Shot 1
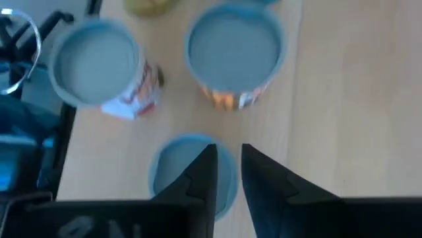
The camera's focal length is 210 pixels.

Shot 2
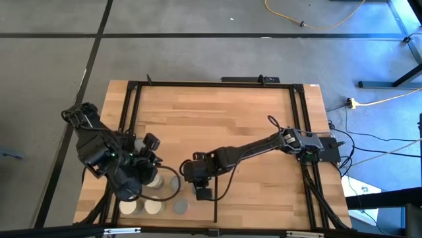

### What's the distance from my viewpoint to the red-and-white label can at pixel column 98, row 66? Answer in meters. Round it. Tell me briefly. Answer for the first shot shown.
0.15m or so.

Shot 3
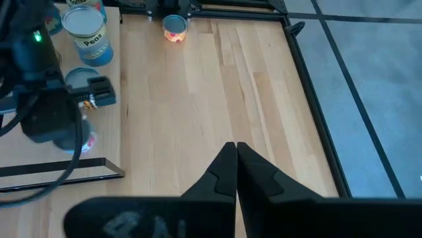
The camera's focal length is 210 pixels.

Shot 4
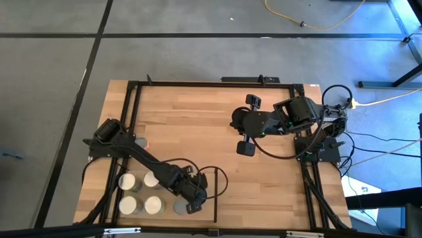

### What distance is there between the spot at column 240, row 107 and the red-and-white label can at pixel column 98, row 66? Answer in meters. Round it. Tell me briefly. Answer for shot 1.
My estimate is 0.11m.

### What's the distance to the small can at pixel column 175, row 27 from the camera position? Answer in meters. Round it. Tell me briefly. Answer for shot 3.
0.56m or so.

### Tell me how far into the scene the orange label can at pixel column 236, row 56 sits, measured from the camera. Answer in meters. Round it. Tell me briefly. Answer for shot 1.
Maybe 0.14m.

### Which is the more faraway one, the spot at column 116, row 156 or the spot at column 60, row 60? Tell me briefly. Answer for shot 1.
It would be the spot at column 116, row 156.

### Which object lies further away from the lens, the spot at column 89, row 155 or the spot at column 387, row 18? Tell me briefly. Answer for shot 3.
The spot at column 387, row 18 lies farther out.

